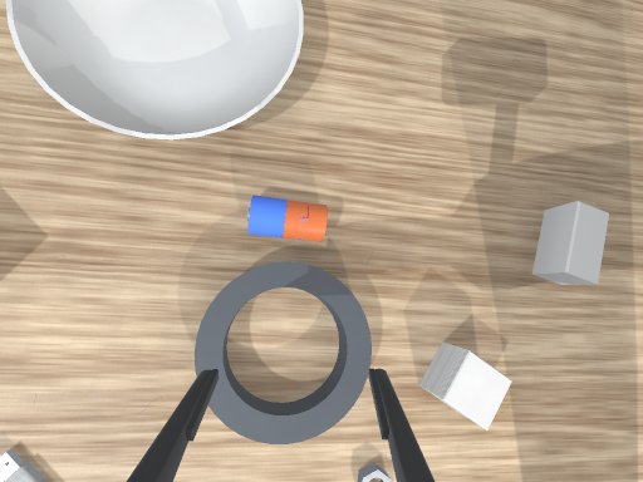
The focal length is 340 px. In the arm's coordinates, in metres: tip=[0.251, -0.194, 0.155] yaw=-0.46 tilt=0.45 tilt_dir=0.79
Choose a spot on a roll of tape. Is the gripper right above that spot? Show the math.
Roll of tape: pixel (305, 409)
Spot straight below the gripper: (282, 342)
Gap right in the picture ≈ 0.014 m
Gap up in the picture ≈ -0.037 m
Picture right, in the arm's axes = (cos(yaw), sin(yaw)) = (cos(-0.46), sin(-0.46)) = (0.896, -0.444)
Picture up, in the arm's axes = (-sin(yaw), cos(yaw)) = (0.444, 0.896)
Move = gap right × picture right + gap up × picture up = 0.014 × (0.896, -0.444) + (-0.037) × (0.444, 0.896) = (-0.004, -0.039) m
Goal = tip + move = (0.251, -0.194) + (-0.004, -0.039) = (0.247, -0.233) m
Distance to move = √((-0.004)² + (-0.039)²) = 0.039 m
Lined up (within 0.02 m)? 0.039 ≥ 0.02, so no
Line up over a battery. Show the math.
Battery: pixel (286, 219)
Spot straight below the gripper: (282, 342)
Gap right in the picture ≈ 0.000 m
Gap up in the picture ≈ 0.080 m
Picture right, in the arm's axes = (cos(yaw), sin(yaw)) = (cos(-0.46), sin(-0.46)) = (0.896, -0.444)
Picture up, in the arm's axes = (-sin(yaw), cos(yaw)) = (0.444, 0.896)
Move = gap right × picture right + gap up × picture up = 0.000 × (0.896, -0.444) + 0.080 × (0.444, 0.896) = (0.036, 0.072) m
Goal = tip + move = (0.251, -0.194) + (0.036, 0.072) = (0.287, -0.122) m
Distance to move = √(0.036² + 0.072²) = 0.080 m
Lined up before the move (within 0.02 m)? 0.080 ≥ 0.02, so no
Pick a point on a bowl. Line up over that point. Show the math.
Bowl: pixel (160, 59)
Spot straight below the gripper: (282, 342)
Gap right in the picture ≈ -0.089 m
Gap up in the picture ≈ 0.196 m
Picture right, in the arm's axes = (cos(yaw), sin(yaw)) = (cos(-0.46), sin(-0.46)) = (0.896, -0.444)
Picture up, in the arm's axes = (-sin(yaw), cos(yaw)) = (0.444, 0.896)
Move = gap right × picture right + gap up × picture up = -0.089 × (0.896, -0.444) + 0.196 × (0.444, 0.896) = (0.007, 0.215) m
Goal = tip + move = (0.251, -0.194) + (0.007, 0.215) = (0.258, 0.021) m
Distance to move = √(0.007² + 0.215²) = 0.215 m
Lined up before the move (within 0.02 m)? 0.215 ≥ 0.02, so no
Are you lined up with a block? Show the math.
Block: pixel (466, 383)
Spot straight below the gripper: (282, 342)
Gap right in the picture ≈ 0.113 m
Gap up in the picture ≈ -0.022 m
Picture right, in the arm's axes = (cos(yaw), sin(yaw)) = (cos(-0.46), sin(-0.46)) = (0.896, -0.444)
Picture up, in the arm's axes = (-sin(yaw), cos(yaw)) = (0.444, 0.896)
Move = gap right × picture right + gap up × picture up = 0.113 × (0.896, -0.444) + (-0.022) × (0.444, 0.896) = (0.091, -0.070) m
Goal = tip + move = (0.251, -0.194) + (0.091, -0.070) = (0.342, -0.264) m
Distance to move = √(0.091² + (-0.070)²) = 0.115 m
Lined up (within 0.02 m)? 0.115 ≥ 0.02, so no
